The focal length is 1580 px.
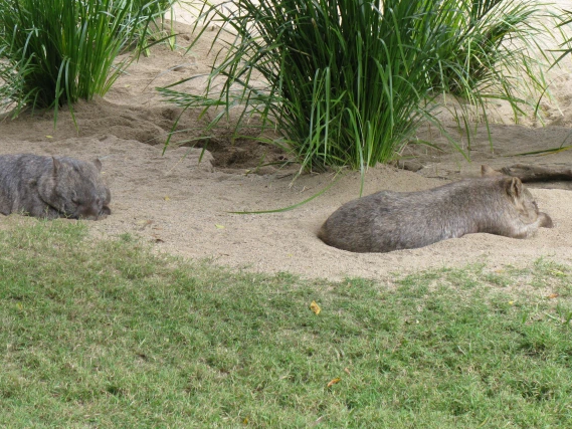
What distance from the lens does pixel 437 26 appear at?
11010 millimetres

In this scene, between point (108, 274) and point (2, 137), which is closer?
point (108, 274)

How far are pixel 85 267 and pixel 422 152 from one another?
604 cm

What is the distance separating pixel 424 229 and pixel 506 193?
860mm

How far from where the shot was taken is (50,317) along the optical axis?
7.67 metres

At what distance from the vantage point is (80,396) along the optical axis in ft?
21.8

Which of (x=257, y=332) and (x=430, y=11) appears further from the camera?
(x=430, y=11)

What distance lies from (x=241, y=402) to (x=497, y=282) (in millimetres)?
2097

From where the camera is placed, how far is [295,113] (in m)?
11.0

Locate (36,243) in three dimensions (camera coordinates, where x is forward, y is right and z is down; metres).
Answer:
(8.97, -1.42, 0.17)

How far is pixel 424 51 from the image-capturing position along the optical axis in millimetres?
10628

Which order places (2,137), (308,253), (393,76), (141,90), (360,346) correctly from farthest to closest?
(141,90), (2,137), (393,76), (308,253), (360,346)

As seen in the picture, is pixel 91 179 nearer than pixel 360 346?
No

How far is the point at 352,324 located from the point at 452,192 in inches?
103

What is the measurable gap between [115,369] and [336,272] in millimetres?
1942

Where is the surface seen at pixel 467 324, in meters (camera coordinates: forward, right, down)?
(7.50, 0.86, 0.52)

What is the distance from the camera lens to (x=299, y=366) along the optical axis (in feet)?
23.0

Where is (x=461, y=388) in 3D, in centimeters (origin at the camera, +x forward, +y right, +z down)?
(672, 75, 74)

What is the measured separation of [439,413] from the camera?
6.44 m

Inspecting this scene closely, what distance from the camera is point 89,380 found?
267 inches

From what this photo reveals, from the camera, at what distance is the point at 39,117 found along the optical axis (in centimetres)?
1531

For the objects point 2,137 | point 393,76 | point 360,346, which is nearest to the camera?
point 360,346

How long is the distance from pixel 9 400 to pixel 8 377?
275mm
